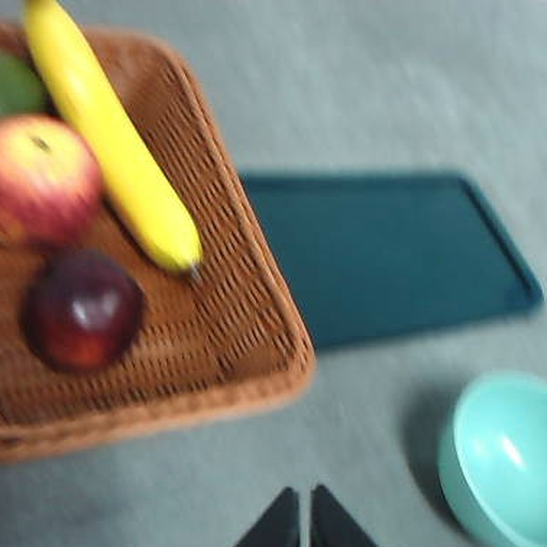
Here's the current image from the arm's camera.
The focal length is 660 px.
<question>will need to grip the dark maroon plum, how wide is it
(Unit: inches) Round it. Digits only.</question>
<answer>2</answer>
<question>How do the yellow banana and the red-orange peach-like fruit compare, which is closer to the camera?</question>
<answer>red-orange peach-like fruit</answer>
